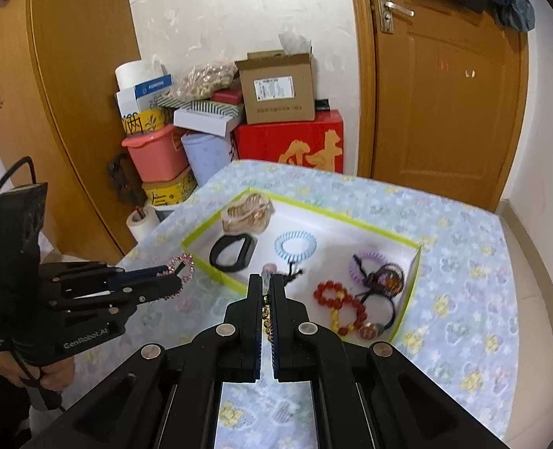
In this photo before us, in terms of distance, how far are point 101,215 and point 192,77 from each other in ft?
1.982

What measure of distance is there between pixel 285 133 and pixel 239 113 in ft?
0.590

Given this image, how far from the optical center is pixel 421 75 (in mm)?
666

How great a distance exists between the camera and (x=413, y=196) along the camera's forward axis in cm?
37.7

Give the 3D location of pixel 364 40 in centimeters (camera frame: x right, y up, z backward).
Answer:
(33.8, 67.4, -64.6)

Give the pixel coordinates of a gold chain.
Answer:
[267,319]

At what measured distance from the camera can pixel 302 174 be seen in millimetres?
465

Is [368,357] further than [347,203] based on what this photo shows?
No

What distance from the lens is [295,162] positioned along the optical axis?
889 mm

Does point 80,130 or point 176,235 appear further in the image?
point 80,130

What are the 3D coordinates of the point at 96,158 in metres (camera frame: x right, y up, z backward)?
(-0.660, 0.244, -0.678)

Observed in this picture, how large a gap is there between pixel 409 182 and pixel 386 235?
2.923 feet

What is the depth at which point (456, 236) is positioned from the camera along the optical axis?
0.296m

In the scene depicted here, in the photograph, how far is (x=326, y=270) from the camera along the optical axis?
0.288 meters

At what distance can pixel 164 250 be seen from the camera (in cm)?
34.5

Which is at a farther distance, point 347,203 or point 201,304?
point 347,203

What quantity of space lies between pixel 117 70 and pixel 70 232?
74.8cm

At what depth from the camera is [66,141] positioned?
20.84 inches
